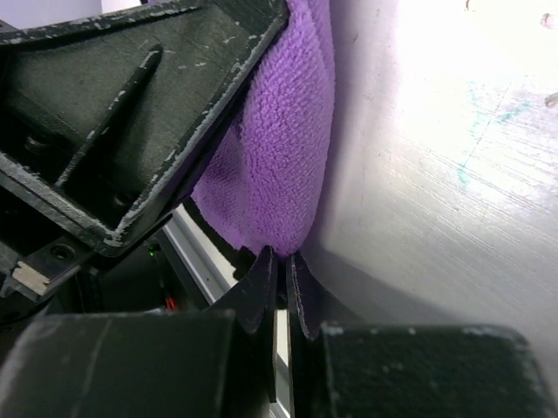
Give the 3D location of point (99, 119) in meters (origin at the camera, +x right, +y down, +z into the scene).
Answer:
(-0.053, -0.027, 0.097)

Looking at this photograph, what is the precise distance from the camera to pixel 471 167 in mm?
87

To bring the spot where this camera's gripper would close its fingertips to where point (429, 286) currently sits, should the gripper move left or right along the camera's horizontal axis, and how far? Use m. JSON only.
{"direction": "right", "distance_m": 0.045}

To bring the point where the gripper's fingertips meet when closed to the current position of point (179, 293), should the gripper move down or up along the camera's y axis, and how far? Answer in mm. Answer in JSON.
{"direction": "down", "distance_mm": 54}

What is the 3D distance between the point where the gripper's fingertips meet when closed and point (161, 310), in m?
0.220

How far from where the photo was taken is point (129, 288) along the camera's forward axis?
299 millimetres

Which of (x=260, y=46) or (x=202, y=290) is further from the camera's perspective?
(x=202, y=290)

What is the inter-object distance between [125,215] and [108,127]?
0.026m

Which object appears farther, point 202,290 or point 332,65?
point 202,290

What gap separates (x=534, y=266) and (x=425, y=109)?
0.048m

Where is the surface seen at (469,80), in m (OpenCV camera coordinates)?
(0.045, -0.033, 0.083)

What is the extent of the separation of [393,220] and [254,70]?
6.2 cm

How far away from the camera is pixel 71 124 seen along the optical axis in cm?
9.9

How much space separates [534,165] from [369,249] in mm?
58

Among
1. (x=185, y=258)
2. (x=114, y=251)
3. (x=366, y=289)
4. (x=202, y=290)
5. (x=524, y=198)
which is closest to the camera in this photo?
(x=524, y=198)

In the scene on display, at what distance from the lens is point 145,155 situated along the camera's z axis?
3.95 inches

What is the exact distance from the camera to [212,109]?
93mm

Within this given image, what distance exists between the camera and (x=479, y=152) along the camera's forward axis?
3.31 inches

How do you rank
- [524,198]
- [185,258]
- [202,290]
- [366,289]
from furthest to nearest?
1. [185,258]
2. [202,290]
3. [366,289]
4. [524,198]

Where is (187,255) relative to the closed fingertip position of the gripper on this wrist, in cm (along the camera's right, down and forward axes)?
(-8.5, 1.8, 14.9)

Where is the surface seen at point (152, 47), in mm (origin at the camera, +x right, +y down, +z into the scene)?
(-36, -45, 92)

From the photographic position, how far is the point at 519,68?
0.074m

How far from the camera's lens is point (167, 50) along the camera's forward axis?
9.2 centimetres

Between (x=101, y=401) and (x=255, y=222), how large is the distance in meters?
0.106

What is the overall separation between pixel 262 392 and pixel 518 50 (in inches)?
3.46

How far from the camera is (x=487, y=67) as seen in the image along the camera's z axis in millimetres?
79

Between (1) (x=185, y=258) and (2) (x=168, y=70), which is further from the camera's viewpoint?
(1) (x=185, y=258)
